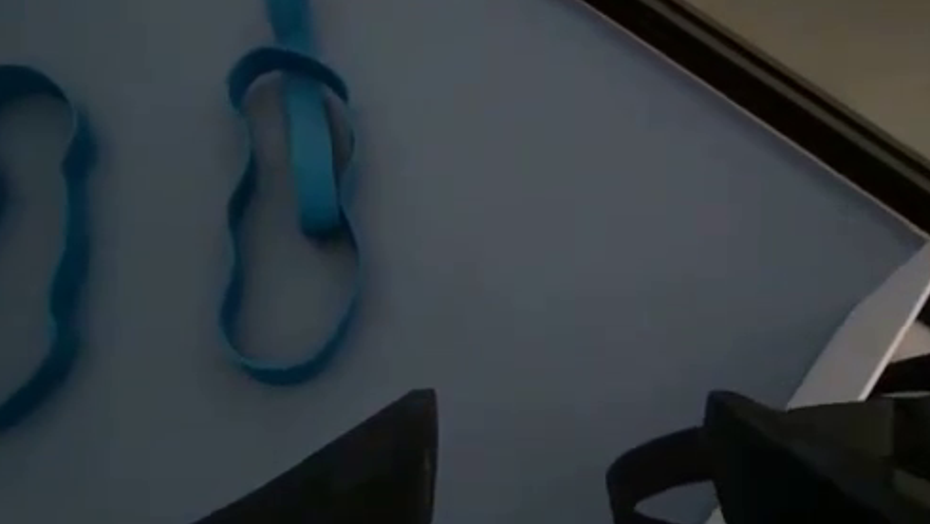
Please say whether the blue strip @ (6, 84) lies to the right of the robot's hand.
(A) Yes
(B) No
(B) No
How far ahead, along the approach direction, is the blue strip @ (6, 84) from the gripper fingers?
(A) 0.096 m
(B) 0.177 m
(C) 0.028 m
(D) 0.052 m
(B) 0.177 m
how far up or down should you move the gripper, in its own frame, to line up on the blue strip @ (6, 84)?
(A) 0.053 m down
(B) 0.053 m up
(B) 0.053 m up
